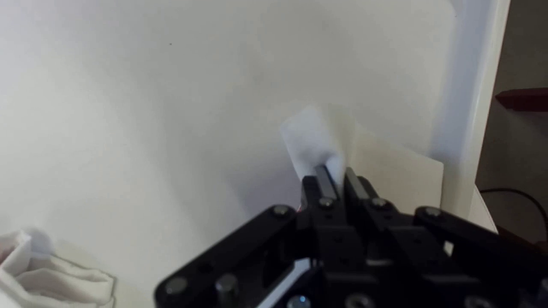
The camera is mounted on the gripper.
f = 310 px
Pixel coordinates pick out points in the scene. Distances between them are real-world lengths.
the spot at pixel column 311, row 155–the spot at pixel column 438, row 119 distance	12.5 centimetres
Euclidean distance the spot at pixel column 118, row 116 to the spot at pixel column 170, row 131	4.1 centimetres
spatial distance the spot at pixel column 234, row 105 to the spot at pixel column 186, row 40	6.0 centimetres
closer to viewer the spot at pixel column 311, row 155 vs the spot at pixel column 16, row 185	The spot at pixel column 311, row 155
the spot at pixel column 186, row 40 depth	23.6 centimetres
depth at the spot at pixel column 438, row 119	23.9 centimetres
